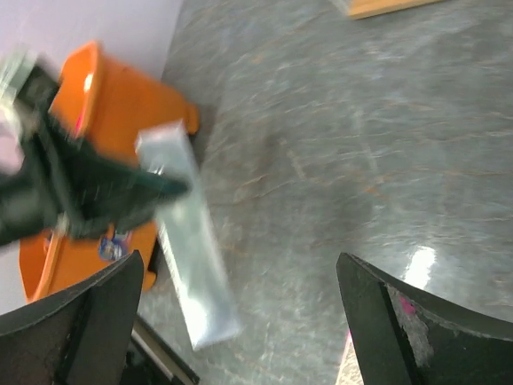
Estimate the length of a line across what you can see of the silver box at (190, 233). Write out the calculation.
Physical span ≈ 4.1 cm
Edge pixels: (160, 242), (212, 228)
Span in pixels = √((212 - 160)² + (242 - 228)²) = 54 px
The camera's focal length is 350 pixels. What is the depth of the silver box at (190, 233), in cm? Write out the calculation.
Distance from the camera = focal length · physical span / span in pixels = 350 · 4.1 / 54 = 26.6 cm
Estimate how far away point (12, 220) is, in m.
0.259
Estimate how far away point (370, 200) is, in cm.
33.3
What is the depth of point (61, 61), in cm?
61.8
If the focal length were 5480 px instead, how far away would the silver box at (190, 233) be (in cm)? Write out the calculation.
Distance from the camera = focal length · physical span / span in pixels = 5480 · 4.1 / 54 = 416.1 cm
